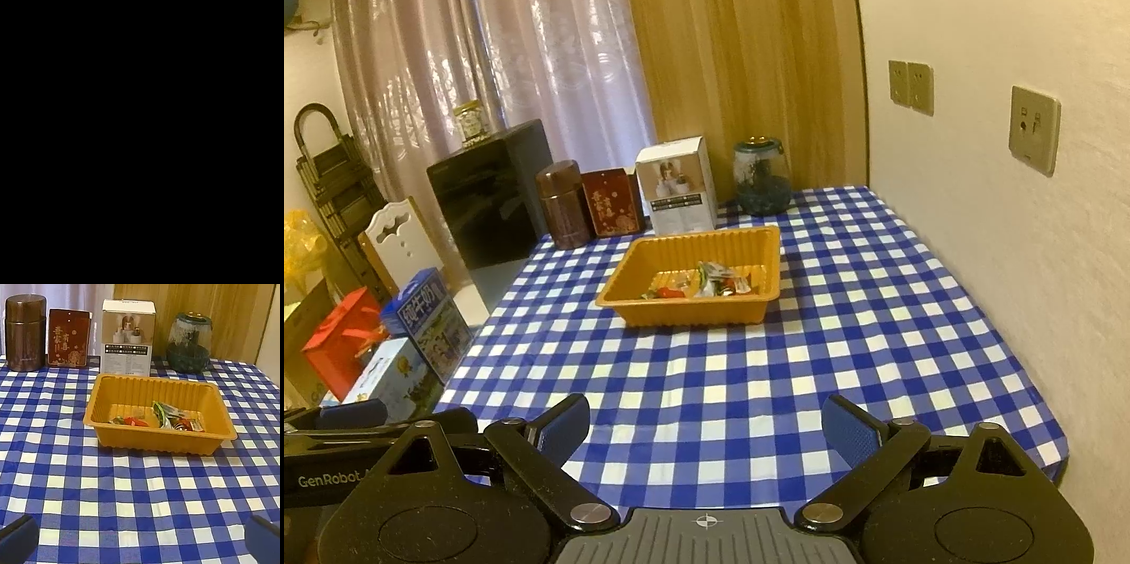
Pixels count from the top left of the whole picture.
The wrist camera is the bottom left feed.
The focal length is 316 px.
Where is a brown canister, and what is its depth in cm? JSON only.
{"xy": [25, 332], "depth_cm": 73.3}
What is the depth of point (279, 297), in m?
0.858
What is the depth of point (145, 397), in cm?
71.1
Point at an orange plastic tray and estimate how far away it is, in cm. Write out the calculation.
Pixel: (127, 437)
Edges: (86, 408), (231, 422)
Size in pixels = √((231 − 86)² + (422 − 408)²) = 146 px
Actual size ≈ 27.3 cm
Distance from the camera = focal length × actual size ÷ size in pixels = 316 × 27.3 ÷ 146 = 59.1 cm
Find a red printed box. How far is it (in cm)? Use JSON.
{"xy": [69, 343], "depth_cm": 79.2}
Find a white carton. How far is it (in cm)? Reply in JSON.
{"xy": [127, 336], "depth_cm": 76.7}
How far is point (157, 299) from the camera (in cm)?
85.3
